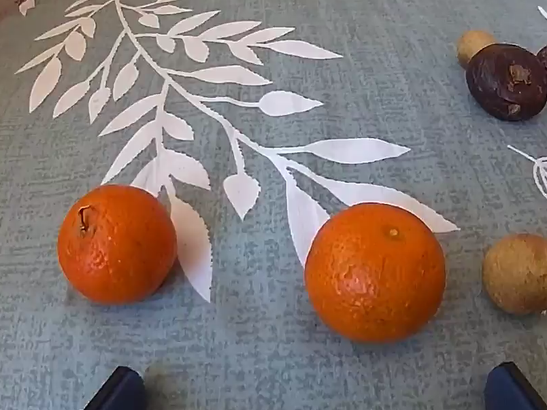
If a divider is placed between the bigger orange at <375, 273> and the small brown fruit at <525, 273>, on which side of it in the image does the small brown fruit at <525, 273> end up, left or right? right
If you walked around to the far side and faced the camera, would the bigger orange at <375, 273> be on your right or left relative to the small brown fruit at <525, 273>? right
